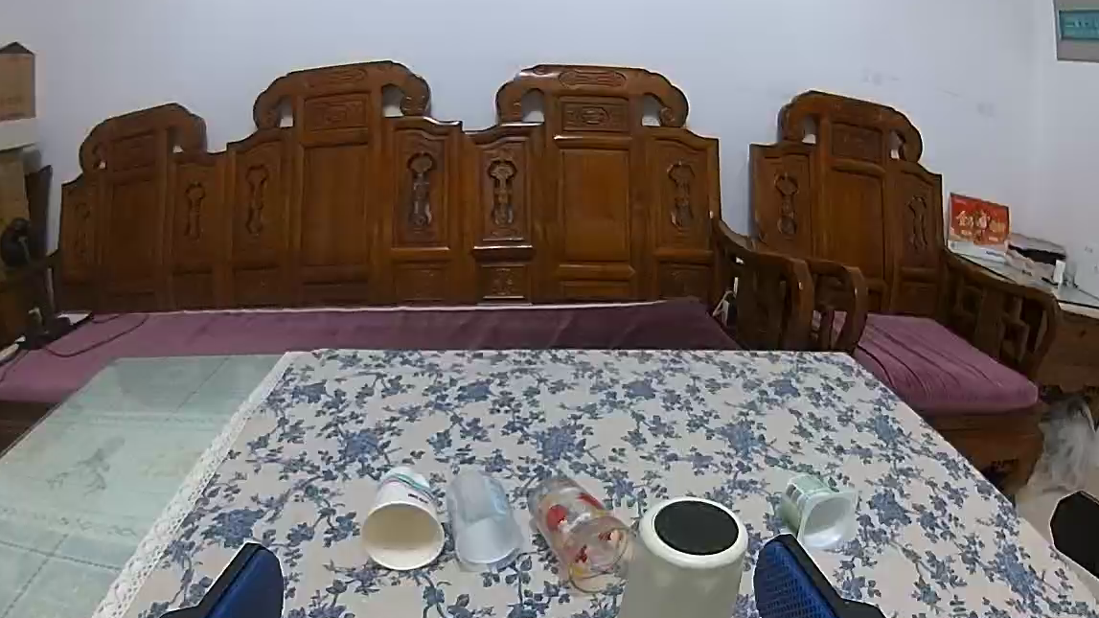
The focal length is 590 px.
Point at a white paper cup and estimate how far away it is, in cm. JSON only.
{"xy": [401, 534], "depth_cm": 48.7}
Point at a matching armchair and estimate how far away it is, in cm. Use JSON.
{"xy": [858, 287], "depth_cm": 99.9}
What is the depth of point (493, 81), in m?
1.47
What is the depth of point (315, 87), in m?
1.45
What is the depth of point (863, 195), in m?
1.50
